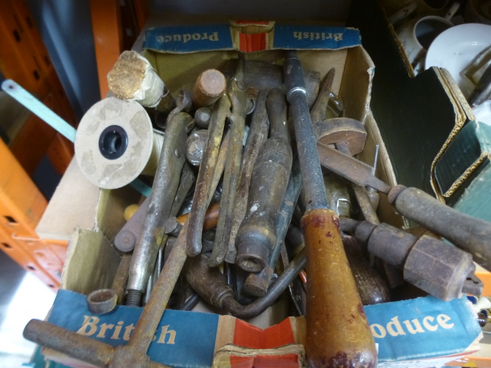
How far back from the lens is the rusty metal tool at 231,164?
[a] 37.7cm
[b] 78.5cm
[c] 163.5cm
[a]
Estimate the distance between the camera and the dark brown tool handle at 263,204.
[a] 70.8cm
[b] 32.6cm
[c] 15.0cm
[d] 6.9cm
[b]
